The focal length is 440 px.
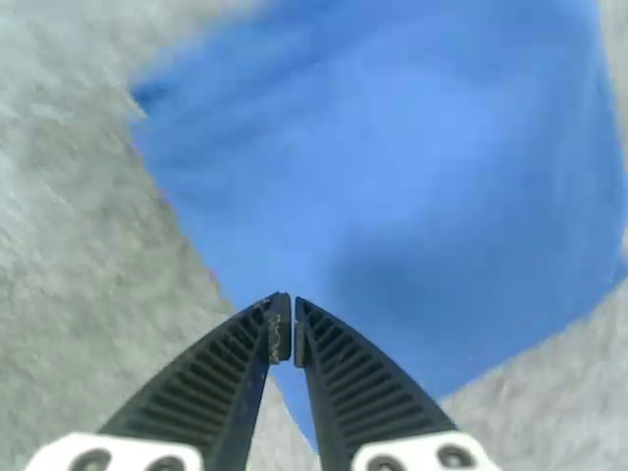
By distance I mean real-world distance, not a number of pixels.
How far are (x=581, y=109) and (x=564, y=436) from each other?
0.159m

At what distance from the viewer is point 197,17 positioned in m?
0.152

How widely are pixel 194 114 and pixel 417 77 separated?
3.25 inches

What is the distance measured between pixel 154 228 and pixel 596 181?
0.579ft

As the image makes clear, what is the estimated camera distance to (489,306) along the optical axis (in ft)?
0.636

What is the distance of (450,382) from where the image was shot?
202 mm

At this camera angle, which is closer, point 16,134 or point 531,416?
point 16,134

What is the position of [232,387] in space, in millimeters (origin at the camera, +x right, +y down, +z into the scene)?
(-19, 32, 94)

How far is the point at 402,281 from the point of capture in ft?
0.613

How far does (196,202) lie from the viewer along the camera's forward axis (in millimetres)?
174

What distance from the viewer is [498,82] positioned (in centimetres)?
16.3

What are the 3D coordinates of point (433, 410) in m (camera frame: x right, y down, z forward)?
(0.022, 0.035, 0.088)

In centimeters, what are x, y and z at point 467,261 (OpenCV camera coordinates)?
(6.1, 1.1, 18.6)

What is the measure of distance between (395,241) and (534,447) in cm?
13.6

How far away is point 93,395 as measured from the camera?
0.680ft

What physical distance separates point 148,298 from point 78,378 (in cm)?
5.6

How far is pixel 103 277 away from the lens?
0.185 meters

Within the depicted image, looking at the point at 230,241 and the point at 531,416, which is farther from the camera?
the point at 531,416

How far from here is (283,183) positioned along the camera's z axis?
0.172m

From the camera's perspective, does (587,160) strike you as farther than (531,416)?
No

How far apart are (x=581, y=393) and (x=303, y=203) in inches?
6.40
